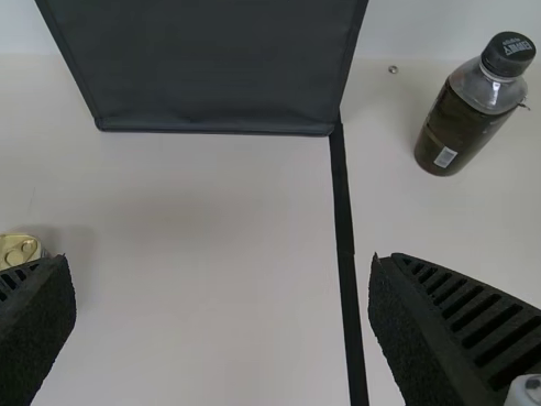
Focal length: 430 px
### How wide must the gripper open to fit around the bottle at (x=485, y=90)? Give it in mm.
69 mm.

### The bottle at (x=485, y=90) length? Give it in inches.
6.5 in.

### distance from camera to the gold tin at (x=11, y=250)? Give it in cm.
42.0 cm.

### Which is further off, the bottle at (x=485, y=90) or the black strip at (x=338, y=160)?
The black strip.

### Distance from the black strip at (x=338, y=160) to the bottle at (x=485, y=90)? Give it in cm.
17.3 cm.

